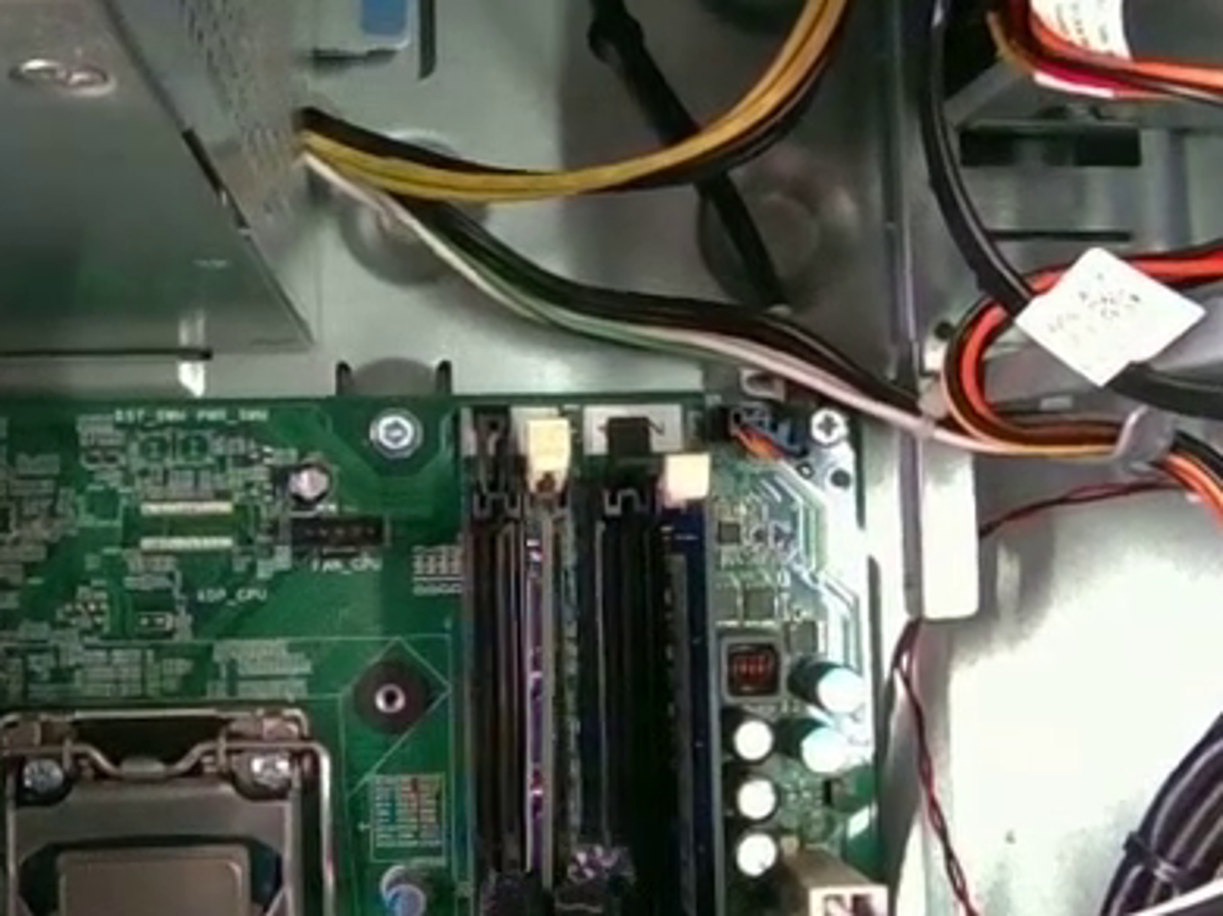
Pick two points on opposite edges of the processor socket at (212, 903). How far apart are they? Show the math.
Physical size ≈ 5.0 cm
Edges: (11, 913), (333, 898)
Size in pixels = √((333 − 11)² + (913 − 898)²) = 322 px
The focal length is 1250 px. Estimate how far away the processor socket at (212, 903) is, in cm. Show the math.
Distance from the camera = focal length × physical size ÷ size in pixels = 1250 × 5.0 ÷ 322 = 19.4 cm
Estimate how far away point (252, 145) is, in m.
0.130
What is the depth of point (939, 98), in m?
0.156
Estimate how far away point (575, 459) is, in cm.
20.4
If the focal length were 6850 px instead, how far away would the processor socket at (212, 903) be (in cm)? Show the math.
Distance from the camera = focal length × physical size ÷ size in pixels = 6850 × 5.0 ÷ 322 = 106.4 cm
